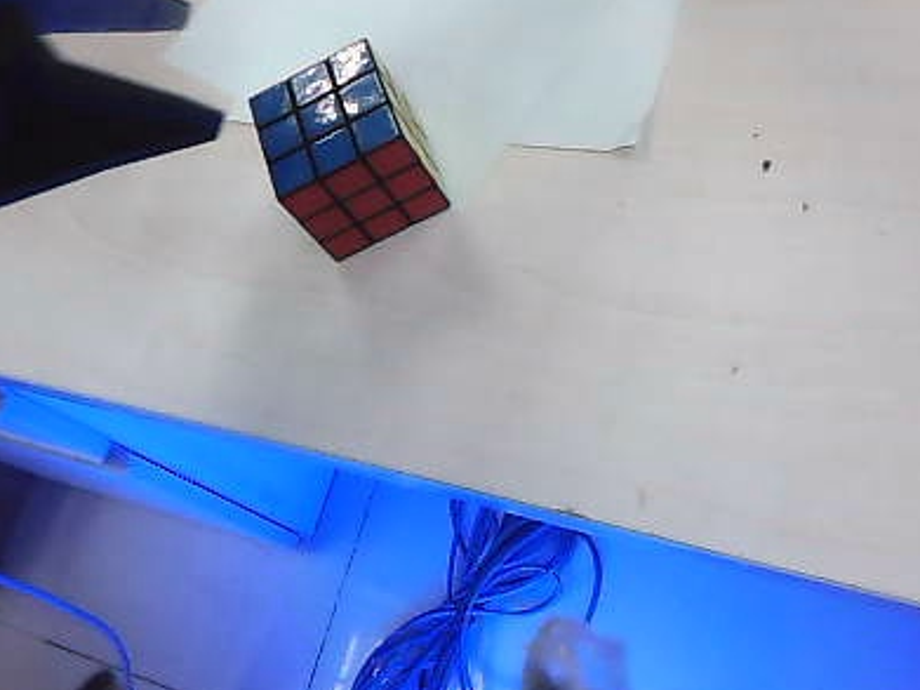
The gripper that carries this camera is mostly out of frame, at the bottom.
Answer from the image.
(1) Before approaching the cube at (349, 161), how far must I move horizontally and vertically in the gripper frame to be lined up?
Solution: 2.6 cm left, then 10.0 cm down
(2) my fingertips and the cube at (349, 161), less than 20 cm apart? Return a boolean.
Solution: False
